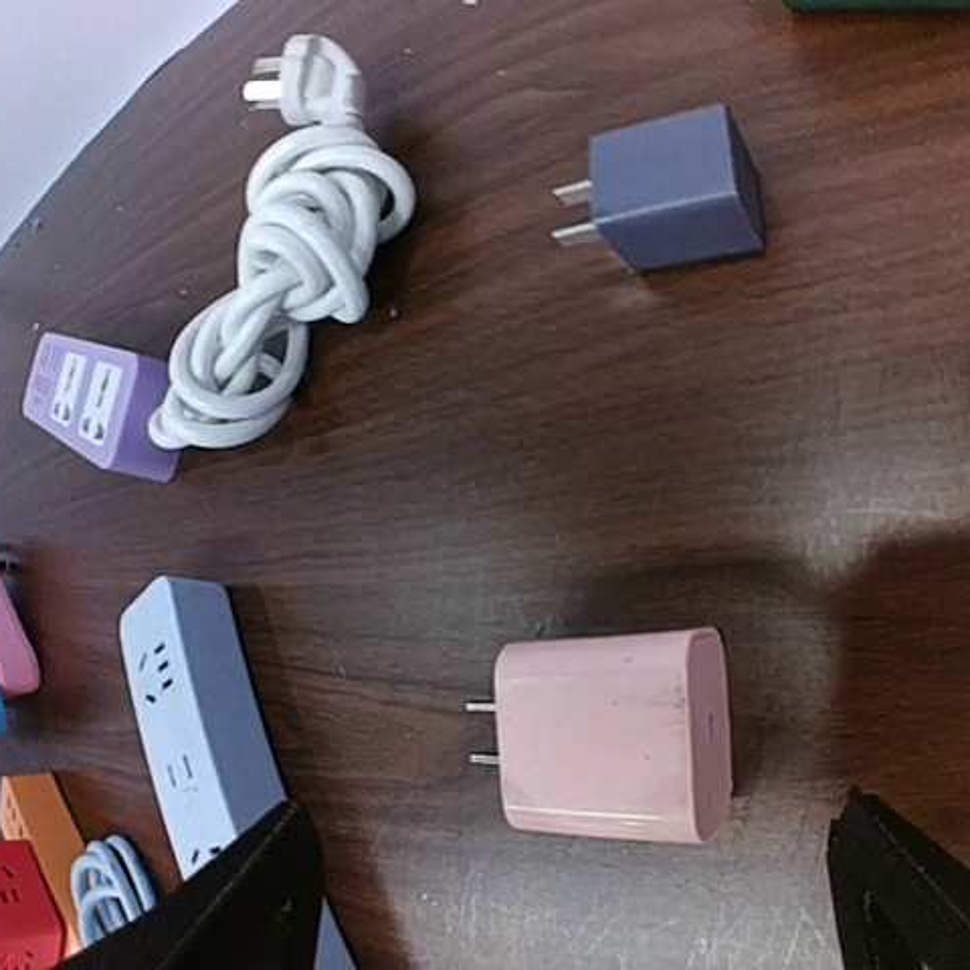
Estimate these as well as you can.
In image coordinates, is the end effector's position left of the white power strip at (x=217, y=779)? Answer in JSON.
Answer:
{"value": false}
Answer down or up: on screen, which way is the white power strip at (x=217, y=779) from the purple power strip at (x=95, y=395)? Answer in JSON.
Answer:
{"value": "down"}
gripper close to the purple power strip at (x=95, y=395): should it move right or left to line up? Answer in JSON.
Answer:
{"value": "left"}
